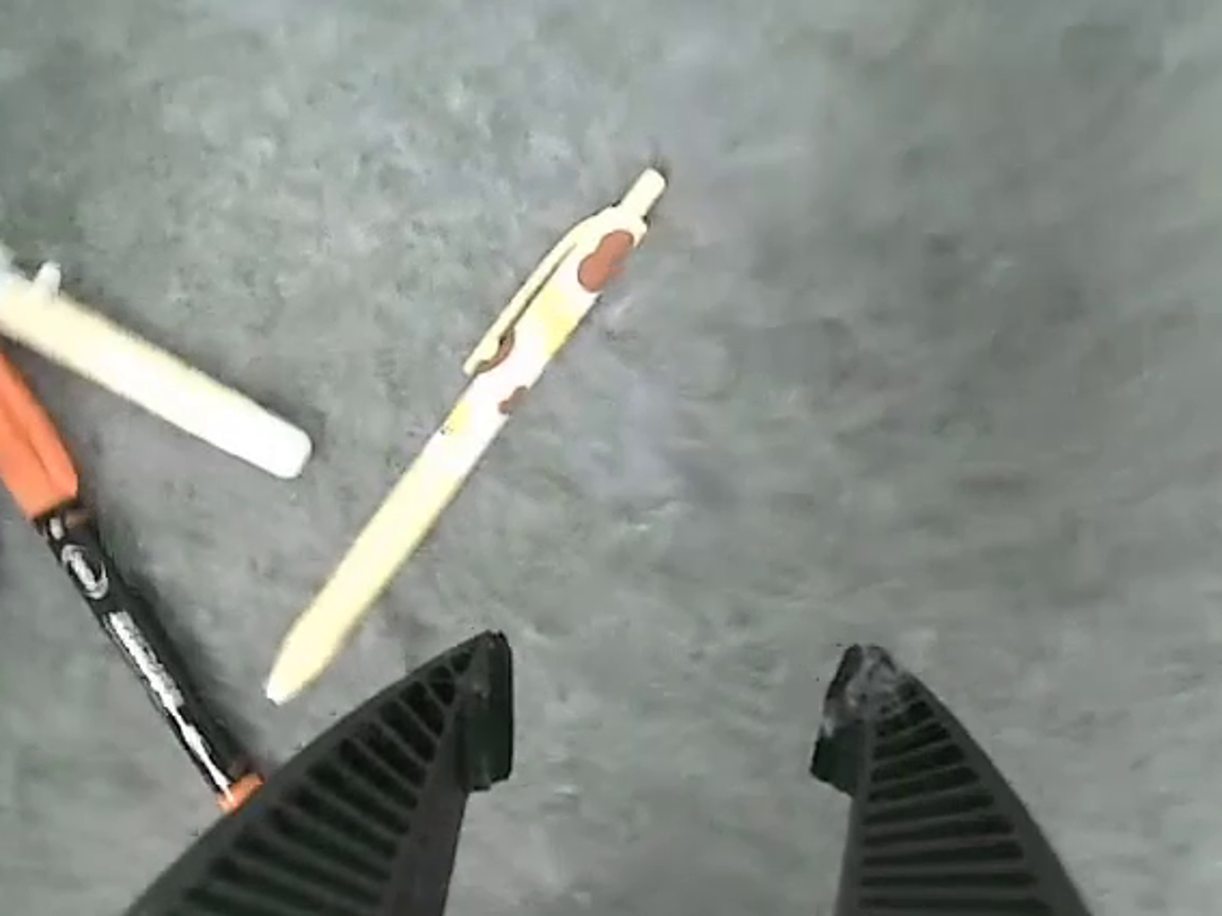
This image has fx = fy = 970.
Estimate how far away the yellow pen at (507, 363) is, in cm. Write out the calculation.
True size ≈ 14.8 cm
Endpoints: (266, 693), (649, 169)
Size in pixels = √((649 - 266)² + (693 - 169)²) = 649 px
Distance from the camera = focal length · true size / size in pixels = 970 · 14.8 / 649 = 22.1 cm
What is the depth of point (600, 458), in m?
0.225
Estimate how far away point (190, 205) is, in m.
0.219
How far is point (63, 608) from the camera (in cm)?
22.7
